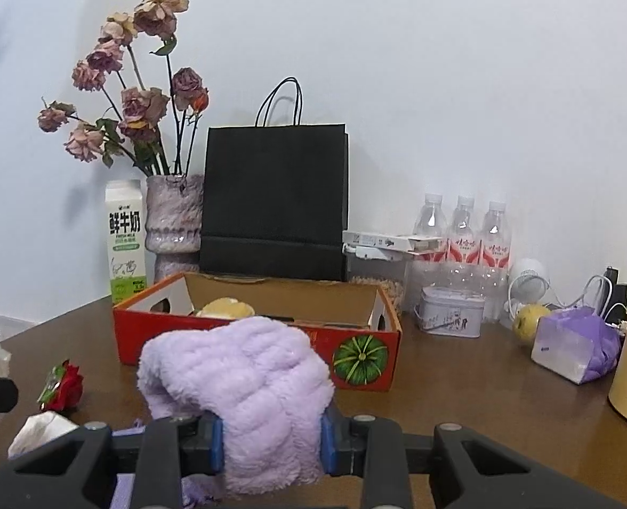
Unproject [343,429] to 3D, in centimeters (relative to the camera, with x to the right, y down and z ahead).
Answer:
(0.9, 4.7, 10.0)

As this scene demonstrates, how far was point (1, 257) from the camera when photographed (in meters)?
0.95

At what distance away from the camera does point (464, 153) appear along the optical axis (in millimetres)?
708

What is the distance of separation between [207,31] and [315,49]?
247 millimetres

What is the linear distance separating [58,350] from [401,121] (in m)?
0.70

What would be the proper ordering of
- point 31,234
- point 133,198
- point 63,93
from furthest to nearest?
1. point 31,234
2. point 63,93
3. point 133,198

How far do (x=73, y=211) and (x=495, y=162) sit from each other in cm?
97.6

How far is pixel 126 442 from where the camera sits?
8.1 cm

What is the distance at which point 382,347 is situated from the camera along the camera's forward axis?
0.40m

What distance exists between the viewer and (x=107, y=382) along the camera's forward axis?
15.10 inches

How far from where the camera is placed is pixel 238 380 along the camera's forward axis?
0.11 metres

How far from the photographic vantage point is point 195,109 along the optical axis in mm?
558

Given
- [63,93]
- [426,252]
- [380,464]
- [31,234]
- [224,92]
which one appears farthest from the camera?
[31,234]

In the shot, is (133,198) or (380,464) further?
(133,198)

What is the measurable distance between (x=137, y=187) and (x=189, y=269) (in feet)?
0.63

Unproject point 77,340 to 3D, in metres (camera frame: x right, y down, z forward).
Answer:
(-0.341, 0.118, 0.491)

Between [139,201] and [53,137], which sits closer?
[139,201]

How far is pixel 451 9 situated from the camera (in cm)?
66.6

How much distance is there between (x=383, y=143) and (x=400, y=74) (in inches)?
5.80

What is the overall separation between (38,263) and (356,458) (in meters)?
1.14

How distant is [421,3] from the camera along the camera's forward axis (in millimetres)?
675

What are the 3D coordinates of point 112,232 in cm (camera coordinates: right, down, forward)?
(-37.0, -4.9, 66.9)

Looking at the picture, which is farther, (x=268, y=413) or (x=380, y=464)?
(x=268, y=413)
